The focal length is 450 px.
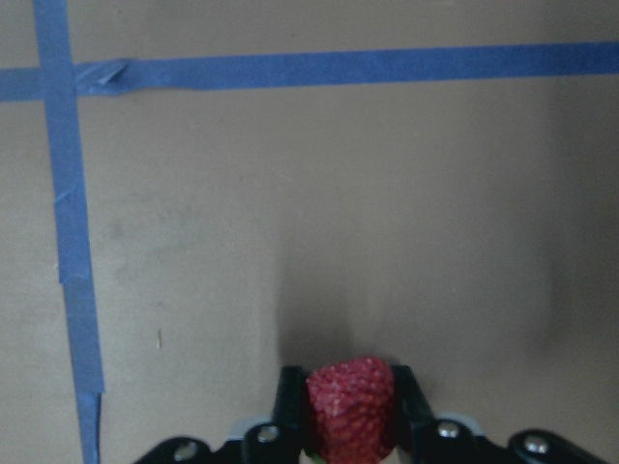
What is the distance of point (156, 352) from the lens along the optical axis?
151 mm

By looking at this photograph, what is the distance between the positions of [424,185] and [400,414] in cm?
7.2

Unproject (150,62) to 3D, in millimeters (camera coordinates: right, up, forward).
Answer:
(-50, 54, 140)

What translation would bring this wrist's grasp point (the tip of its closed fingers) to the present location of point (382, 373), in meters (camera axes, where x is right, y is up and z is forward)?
(0.010, 0.013, -0.018)

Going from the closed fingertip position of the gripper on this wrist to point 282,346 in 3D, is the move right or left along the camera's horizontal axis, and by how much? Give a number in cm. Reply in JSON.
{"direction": "left", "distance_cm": 2.2}

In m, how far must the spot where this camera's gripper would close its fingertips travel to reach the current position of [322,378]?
0.03

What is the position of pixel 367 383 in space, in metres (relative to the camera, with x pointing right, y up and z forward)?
(0.017, -0.046, 0.138)

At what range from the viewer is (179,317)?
150mm

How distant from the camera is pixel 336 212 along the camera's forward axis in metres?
0.15

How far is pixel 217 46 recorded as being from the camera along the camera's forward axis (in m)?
0.14

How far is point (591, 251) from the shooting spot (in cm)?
15.1

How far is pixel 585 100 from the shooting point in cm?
14.5

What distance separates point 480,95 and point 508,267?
0.06m

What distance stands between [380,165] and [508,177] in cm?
4.2

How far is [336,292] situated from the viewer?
5.92 inches

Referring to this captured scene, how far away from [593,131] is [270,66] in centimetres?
10.7

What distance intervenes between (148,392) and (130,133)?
0.285 feet

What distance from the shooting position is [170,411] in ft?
0.51

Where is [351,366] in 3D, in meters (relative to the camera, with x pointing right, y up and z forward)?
(0.013, -0.043, 0.143)

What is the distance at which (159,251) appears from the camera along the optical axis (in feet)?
0.48

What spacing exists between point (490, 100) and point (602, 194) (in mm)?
49
